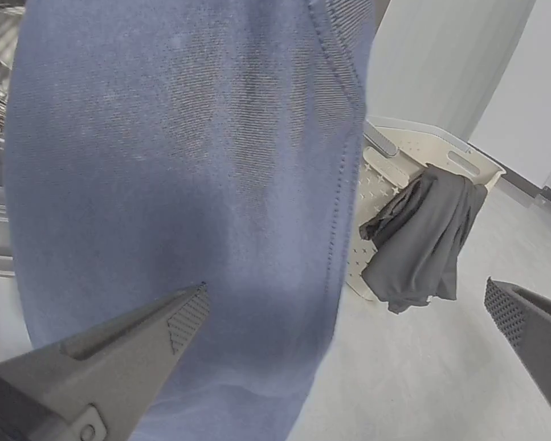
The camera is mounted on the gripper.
how far away is the point at (387, 183) from the camera in this shot
A. 763 mm
B. 514 mm
C. 346 mm
-> B.
Can you tell how far the dark grey garment at (420, 237) is from the camera?
A. 460 mm
B. 898 mm
C. 235 mm
D. 120 mm
-> A.
Depth reading at the point at (445, 288)?
A. 286 mm
B. 548 mm
-> B.
